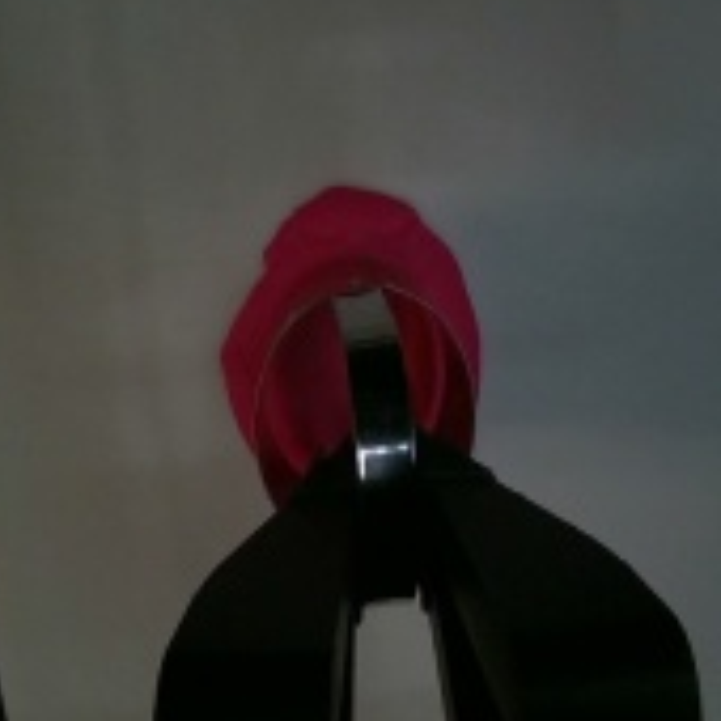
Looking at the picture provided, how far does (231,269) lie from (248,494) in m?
0.055

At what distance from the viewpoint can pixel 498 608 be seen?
8.0 centimetres

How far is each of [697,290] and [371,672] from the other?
0.482 ft

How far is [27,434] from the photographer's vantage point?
0.664 feet

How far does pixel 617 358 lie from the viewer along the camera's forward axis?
219 mm

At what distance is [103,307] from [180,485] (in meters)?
0.048

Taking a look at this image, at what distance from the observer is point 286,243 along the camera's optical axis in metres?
0.196

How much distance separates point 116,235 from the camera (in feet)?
0.634

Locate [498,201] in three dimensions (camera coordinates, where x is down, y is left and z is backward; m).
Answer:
(-0.036, -0.042, -0.204)

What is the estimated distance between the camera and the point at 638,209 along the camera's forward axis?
0.210m

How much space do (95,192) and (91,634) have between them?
0.109 meters

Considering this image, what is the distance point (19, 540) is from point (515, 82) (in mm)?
187

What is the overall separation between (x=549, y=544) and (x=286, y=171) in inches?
5.09

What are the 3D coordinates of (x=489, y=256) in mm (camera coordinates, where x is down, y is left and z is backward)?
(-24, -40, -207)

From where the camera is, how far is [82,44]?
0.596 ft

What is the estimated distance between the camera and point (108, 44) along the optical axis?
7.18 inches

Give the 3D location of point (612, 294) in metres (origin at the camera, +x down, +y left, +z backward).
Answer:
(-0.016, -0.081, -0.215)

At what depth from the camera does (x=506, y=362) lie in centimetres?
21.4
